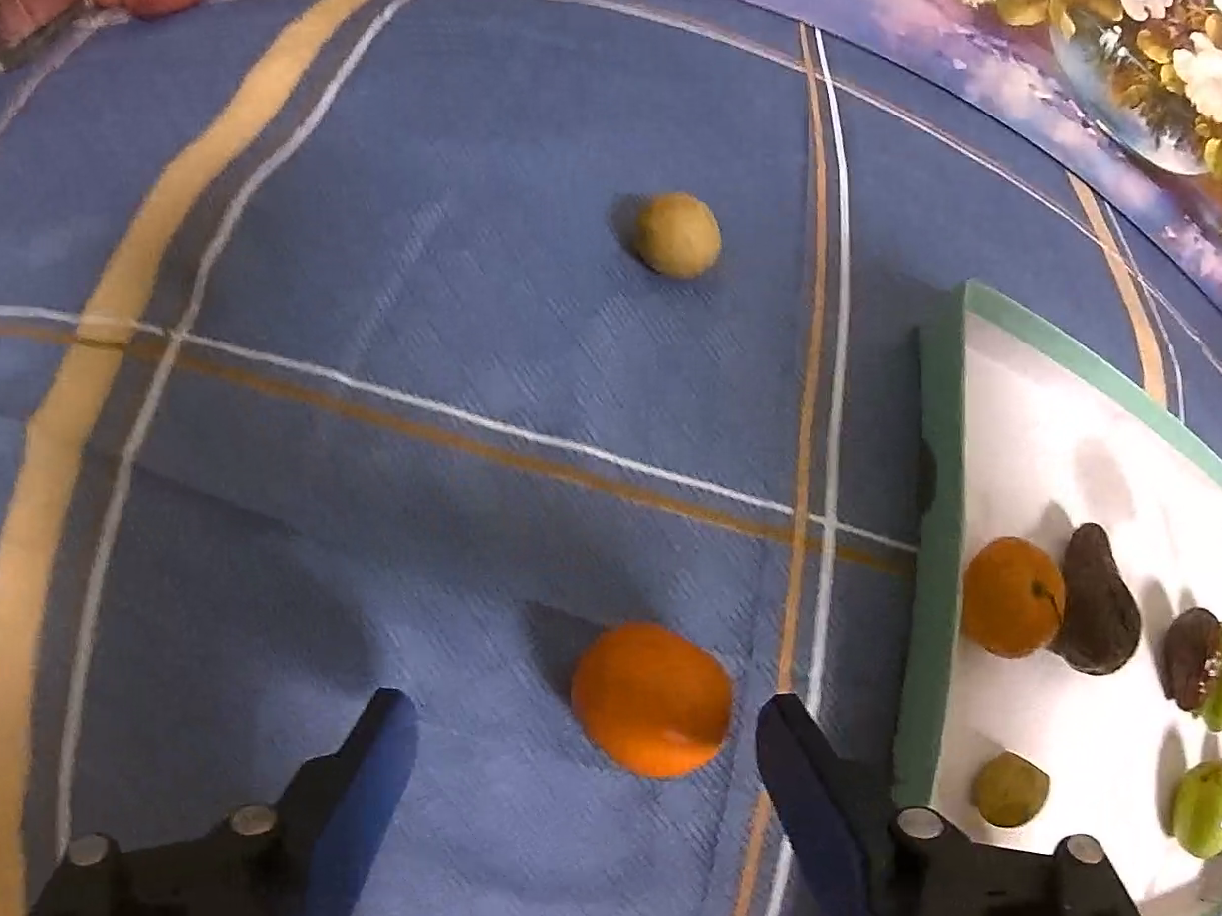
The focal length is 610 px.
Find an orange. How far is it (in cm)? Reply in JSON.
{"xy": [650, 695], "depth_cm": 11.8}
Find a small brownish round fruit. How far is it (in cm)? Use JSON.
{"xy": [678, 232], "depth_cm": 15.7}
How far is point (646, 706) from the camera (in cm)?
11.8
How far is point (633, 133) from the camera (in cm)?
18.5
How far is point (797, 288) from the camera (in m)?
0.179
